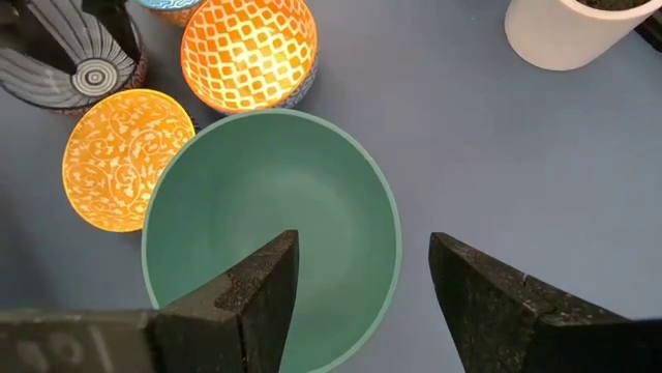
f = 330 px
How far to the left or right of where the gripper is pointing is the green bowl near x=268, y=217 (cm)?

6.0 cm to the left

What is the remaining forward travel for the fingers to reach the green bowl (cm)?

around 13.2 cm

